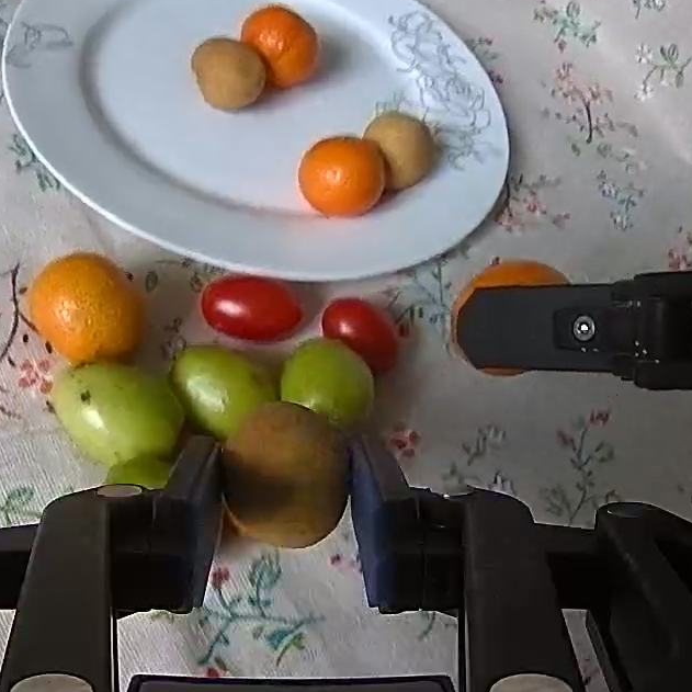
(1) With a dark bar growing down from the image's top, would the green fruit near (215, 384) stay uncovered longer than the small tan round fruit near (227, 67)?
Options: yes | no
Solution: yes
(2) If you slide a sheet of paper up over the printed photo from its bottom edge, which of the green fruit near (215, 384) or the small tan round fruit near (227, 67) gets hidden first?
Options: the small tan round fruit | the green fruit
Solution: the green fruit
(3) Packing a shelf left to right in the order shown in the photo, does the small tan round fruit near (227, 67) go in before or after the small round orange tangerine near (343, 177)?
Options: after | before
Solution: before
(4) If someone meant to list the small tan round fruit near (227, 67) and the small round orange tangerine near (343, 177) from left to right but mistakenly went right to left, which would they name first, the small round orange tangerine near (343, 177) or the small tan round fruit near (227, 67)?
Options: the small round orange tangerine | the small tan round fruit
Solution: the small round orange tangerine
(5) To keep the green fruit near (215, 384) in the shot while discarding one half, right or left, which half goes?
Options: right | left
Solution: right
